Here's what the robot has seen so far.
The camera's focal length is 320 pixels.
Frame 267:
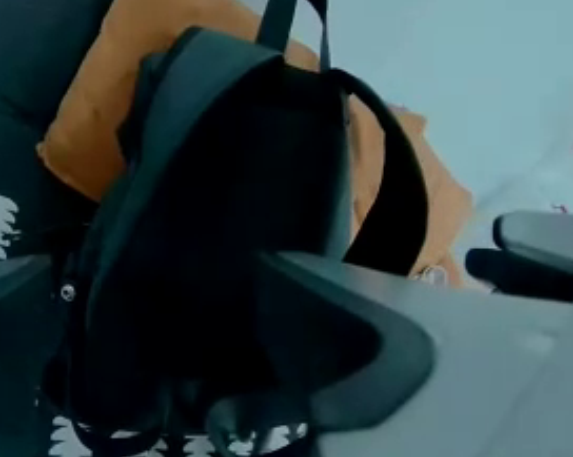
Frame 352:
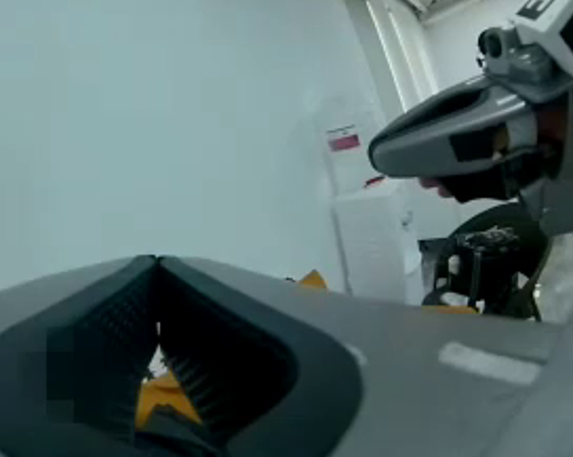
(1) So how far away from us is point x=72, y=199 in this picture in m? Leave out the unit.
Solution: 0.692
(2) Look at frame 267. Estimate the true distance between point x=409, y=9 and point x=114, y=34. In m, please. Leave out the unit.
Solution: 0.547
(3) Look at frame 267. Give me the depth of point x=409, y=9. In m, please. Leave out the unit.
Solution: 0.529
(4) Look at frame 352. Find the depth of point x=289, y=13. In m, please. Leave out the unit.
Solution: 1.584
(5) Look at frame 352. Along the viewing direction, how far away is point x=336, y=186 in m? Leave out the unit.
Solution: 1.720
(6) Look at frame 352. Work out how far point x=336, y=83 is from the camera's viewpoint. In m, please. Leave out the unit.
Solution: 1.933
